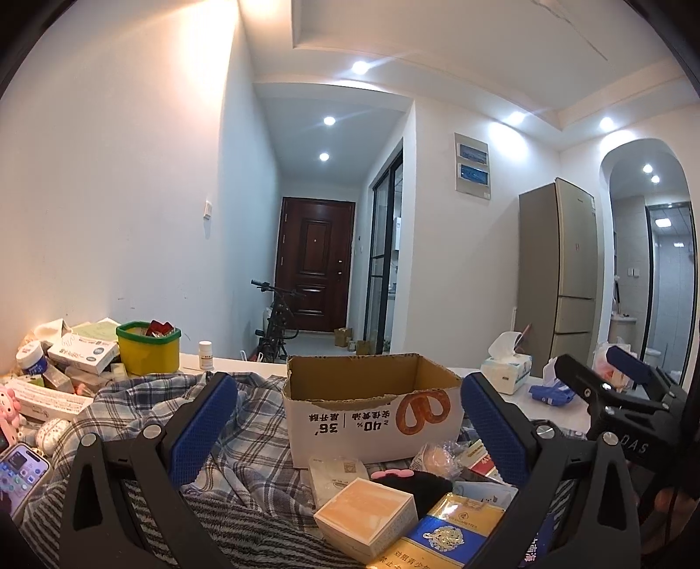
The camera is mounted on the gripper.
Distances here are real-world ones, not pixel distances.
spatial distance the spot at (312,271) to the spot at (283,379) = 12.5 ft.
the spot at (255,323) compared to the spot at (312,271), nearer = The spot at (255,323).
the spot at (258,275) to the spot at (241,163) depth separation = 3.9 ft.
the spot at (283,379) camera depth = 1.7 ft.
